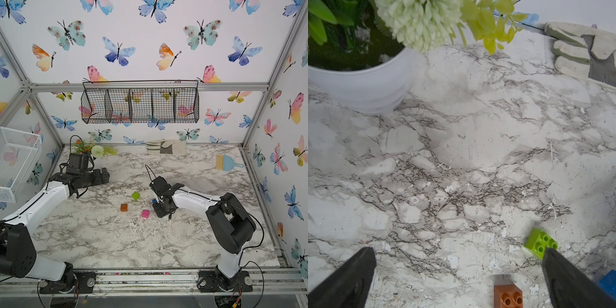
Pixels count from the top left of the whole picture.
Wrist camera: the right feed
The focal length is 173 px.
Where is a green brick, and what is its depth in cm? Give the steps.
Location: (540, 242)
Edge pixels: (532, 253), (548, 234)
Size in pixels = sqrt((548 - 532)^2 + (253 - 234)^2) = 25 px
Real size ≈ 3.4 cm
Depth = focal length * real size / size in pixels = 173 * 3.4 / 25 = 23.5 cm
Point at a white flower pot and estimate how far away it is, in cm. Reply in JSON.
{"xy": [356, 88], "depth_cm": 15.2}
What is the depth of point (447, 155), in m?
0.26
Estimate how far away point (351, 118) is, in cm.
23.8
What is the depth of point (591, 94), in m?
0.34
